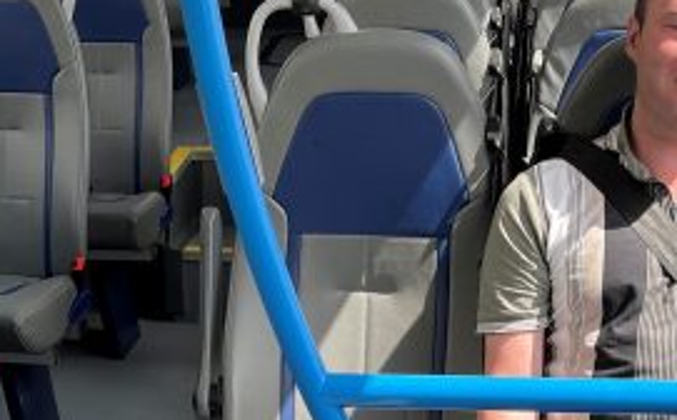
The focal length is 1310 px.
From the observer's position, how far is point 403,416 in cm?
212

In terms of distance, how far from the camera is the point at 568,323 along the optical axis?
1.85 metres

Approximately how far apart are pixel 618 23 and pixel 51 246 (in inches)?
57.1

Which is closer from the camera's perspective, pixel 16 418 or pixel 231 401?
pixel 231 401

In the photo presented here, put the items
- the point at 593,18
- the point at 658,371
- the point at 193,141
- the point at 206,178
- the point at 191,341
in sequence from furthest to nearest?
1. the point at 193,141
2. the point at 191,341
3. the point at 206,178
4. the point at 593,18
5. the point at 658,371

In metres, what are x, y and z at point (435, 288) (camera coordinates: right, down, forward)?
(0.15, 0.13, 2.09)

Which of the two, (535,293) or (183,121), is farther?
(183,121)

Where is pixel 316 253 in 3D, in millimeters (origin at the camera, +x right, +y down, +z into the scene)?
(-37, 70, 2100)

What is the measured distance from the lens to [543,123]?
249 cm

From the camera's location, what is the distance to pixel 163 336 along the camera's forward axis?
3887 millimetres

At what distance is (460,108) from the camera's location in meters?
2.00

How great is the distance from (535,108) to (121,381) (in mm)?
1410

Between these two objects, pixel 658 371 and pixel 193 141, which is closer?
pixel 658 371

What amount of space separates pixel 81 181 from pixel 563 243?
65.0 inches

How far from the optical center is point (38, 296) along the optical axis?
2983 mm

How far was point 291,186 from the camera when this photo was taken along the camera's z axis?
2072 mm

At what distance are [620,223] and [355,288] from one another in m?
0.47

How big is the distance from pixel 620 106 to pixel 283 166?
0.52 m

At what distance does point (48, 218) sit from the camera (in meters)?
3.16

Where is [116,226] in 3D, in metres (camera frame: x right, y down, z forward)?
(-0.60, 0.04, 3.50)

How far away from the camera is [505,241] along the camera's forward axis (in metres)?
1.86

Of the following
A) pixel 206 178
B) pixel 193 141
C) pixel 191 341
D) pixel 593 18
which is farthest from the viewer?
pixel 193 141

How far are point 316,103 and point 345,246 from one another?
0.24 m
